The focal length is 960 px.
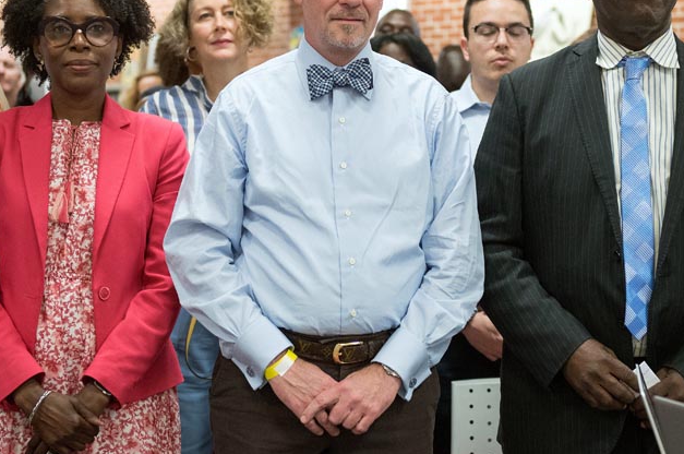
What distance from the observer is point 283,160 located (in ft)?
6.35

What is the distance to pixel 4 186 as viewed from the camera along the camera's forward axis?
220 centimetres

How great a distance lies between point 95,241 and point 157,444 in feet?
1.61

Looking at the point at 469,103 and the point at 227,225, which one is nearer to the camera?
the point at 227,225

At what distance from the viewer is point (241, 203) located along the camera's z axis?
1973 millimetres

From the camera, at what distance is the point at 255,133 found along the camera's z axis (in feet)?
6.42

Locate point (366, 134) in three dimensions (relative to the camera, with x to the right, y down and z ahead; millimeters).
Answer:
(49, -190, 1966)

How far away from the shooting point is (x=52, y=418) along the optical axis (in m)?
2.07

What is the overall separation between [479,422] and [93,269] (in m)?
1.07

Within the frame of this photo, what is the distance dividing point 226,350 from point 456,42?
7.23 m

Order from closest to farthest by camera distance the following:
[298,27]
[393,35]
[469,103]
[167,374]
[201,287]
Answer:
1. [201,287]
2. [167,374]
3. [469,103]
4. [393,35]
5. [298,27]

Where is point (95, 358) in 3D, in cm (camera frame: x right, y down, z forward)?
(-54, 29, 213)

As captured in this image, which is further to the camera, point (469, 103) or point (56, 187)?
point (469, 103)

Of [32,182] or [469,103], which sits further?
[469,103]

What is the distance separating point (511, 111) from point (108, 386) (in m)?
1.06

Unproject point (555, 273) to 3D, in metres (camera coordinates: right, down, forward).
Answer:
(0.44, 0.10, 1.98)

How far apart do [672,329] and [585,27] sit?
21.2ft

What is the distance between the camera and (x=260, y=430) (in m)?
1.89

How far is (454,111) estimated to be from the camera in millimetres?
2056

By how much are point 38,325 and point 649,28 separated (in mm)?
1471

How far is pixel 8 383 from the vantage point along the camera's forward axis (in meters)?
2.08

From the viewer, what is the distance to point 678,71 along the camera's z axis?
6.53 ft

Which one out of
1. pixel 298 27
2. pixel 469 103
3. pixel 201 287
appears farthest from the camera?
pixel 298 27
